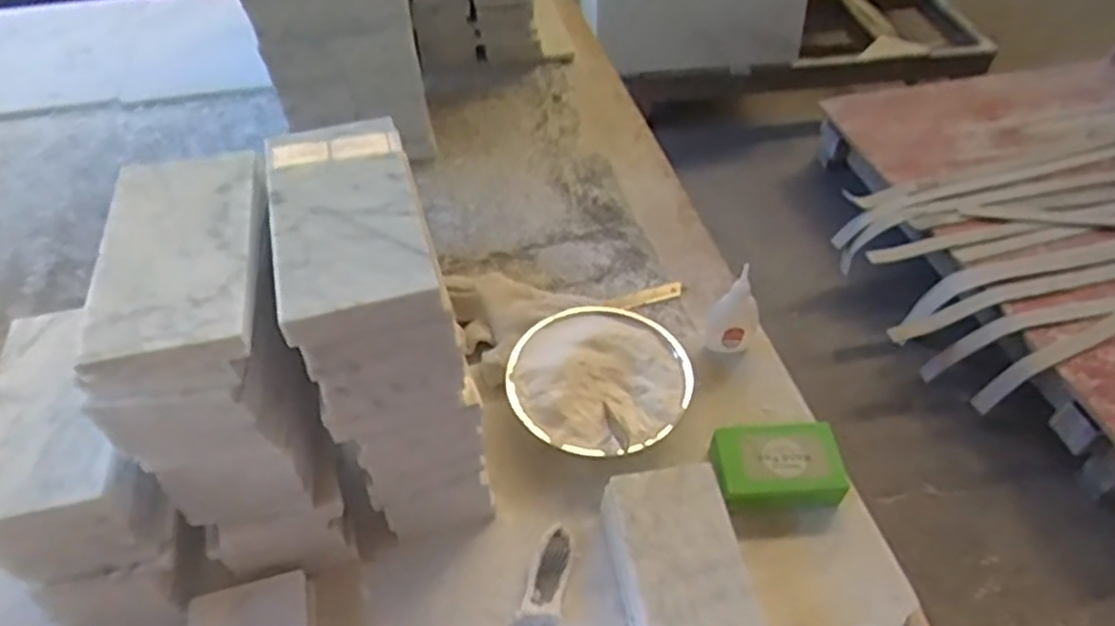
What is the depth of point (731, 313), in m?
0.633
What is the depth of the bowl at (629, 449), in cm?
62.5
